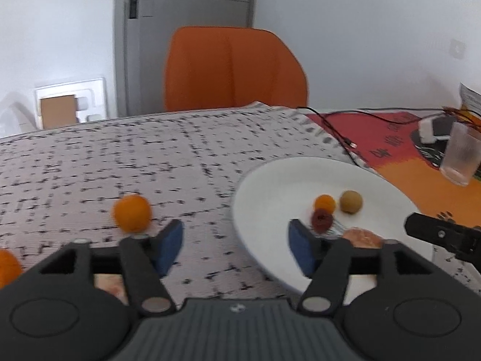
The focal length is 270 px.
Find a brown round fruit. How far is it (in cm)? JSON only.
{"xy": [351, 201], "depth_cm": 28.0}
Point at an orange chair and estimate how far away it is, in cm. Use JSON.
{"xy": [232, 69], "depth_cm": 79.8}
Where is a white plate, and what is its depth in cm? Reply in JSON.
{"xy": [276, 183], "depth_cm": 29.3}
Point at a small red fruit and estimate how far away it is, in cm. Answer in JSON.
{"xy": [322, 220], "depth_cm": 25.0}
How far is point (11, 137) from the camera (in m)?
0.376
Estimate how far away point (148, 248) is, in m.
0.095
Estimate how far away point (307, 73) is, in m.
1.250
